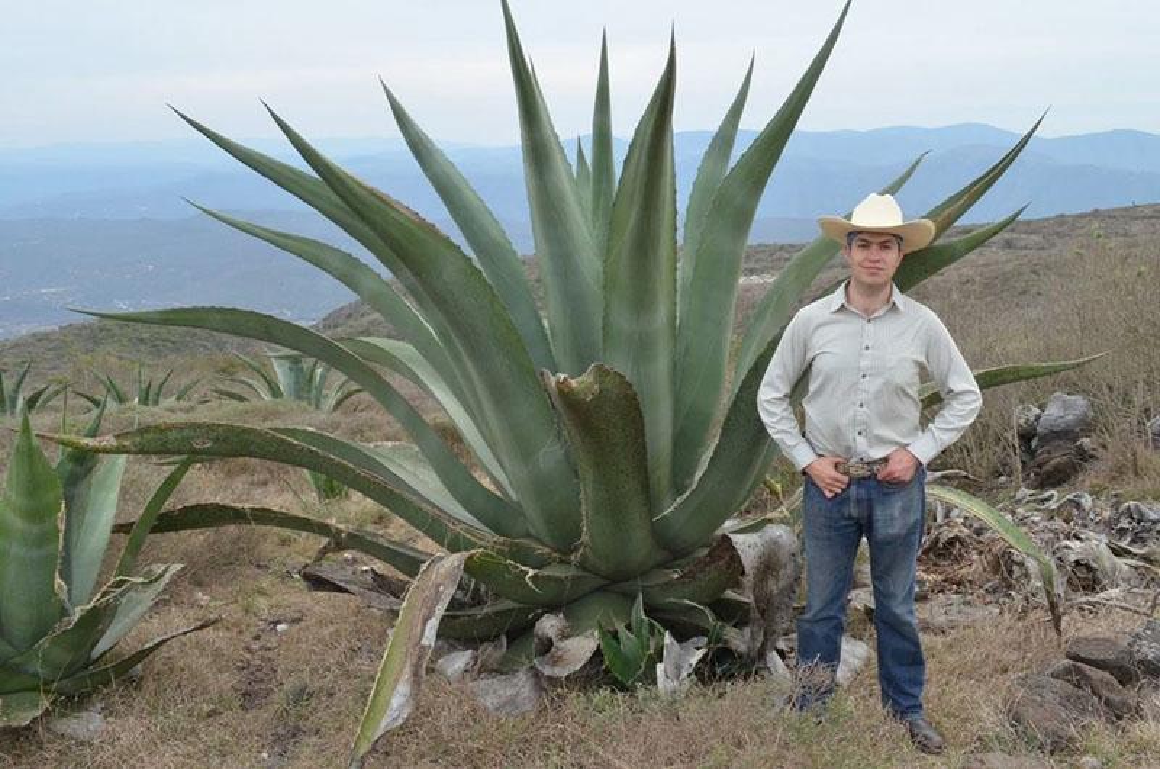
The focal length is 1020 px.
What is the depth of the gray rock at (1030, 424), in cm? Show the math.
Edge pixels: (1029, 404), (1029, 440)
Real size ≈ 18.4 cm
Size in the image = 440 - 404 = 36 px
Depth = focal length * real size / size in the image = 1020 * 18.4 / 36 = 521.3 cm
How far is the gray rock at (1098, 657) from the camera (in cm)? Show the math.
Edge pixels: (1068, 641), (1140, 675)
Real size ≈ 20.8 cm
Size in the image = sqrt((1140 - 1068)^2 + (675 - 641)^2) = 80 px
Depth = focal length * real size / size in the image = 1020 * 20.8 / 80 = 265.2 cm
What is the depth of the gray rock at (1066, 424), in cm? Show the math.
Edge pixels: (1037, 421), (1092, 421)
Real size ≈ 27.3 cm
Size in the image = 1092 - 1037 = 55 px
Depth = focal length * real size / size in the image = 1020 * 27.3 / 55 = 506.3 cm
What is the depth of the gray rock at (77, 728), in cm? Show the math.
Edge pixels: (51, 731), (104, 718)
Real size ≈ 14.6 cm
Size in the image = sqrt((104 - 51)^2 + (731 - 718)^2) = 55 px
Depth = focal length * real size / size in the image = 1020 * 14.6 / 55 = 270.8 cm
